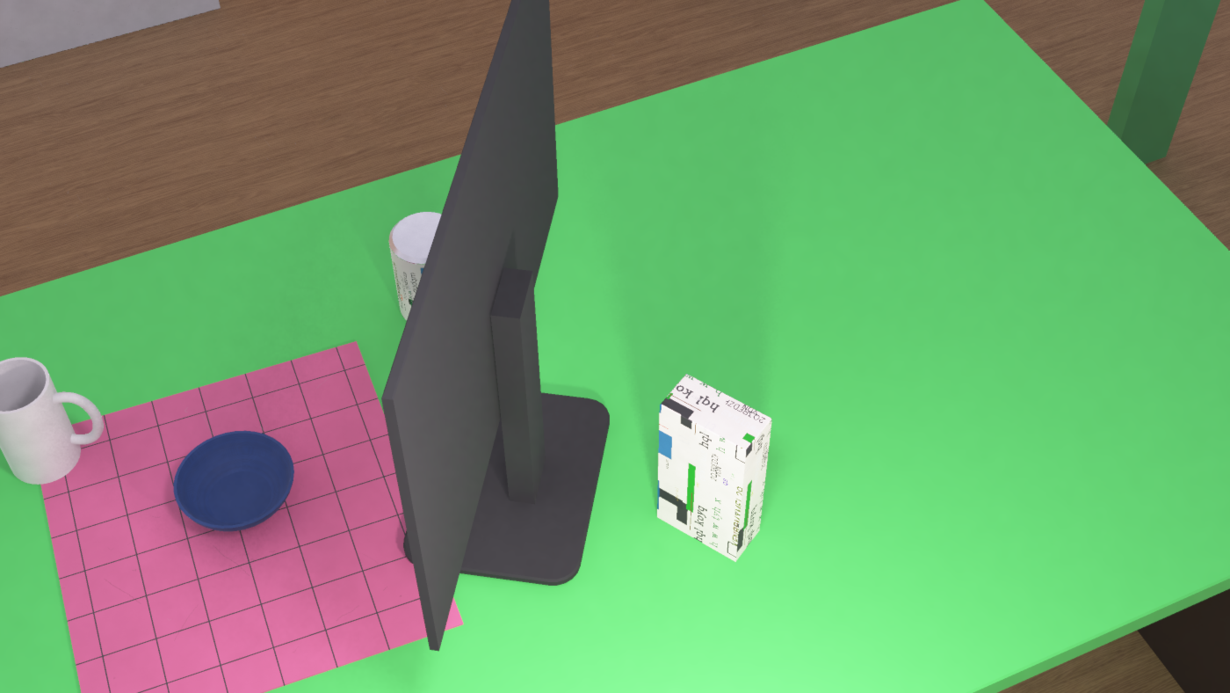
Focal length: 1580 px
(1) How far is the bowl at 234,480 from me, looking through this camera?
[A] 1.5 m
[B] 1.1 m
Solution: A
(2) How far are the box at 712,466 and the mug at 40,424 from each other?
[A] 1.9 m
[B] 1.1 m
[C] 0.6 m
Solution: C
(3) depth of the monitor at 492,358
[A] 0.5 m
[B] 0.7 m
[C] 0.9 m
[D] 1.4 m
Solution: D
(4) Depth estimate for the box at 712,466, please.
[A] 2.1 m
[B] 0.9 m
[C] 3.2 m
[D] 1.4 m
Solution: D
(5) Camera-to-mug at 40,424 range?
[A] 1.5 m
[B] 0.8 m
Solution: A
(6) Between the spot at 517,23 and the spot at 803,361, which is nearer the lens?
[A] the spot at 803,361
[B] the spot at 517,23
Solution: B
